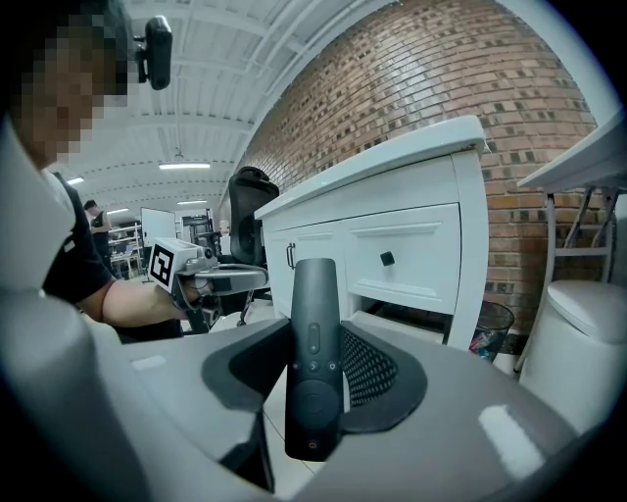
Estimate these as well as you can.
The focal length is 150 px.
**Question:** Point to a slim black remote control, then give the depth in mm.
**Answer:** (x=313, y=354), 88mm

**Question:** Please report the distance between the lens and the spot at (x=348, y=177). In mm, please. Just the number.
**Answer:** 346

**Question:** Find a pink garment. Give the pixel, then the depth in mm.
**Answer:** pink garment not visible

